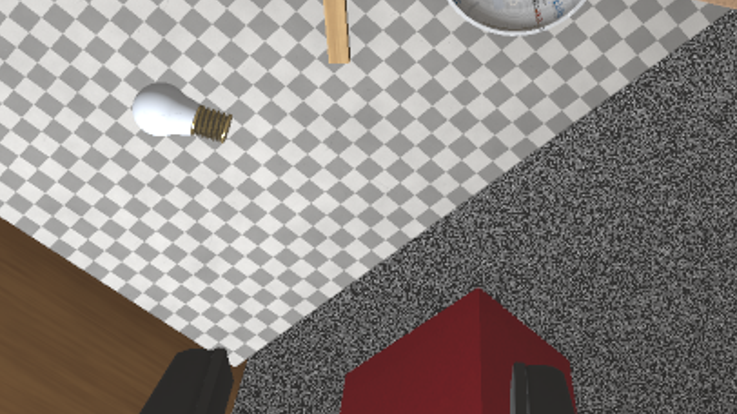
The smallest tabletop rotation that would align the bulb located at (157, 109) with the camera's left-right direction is 16°.
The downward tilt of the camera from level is 51°.
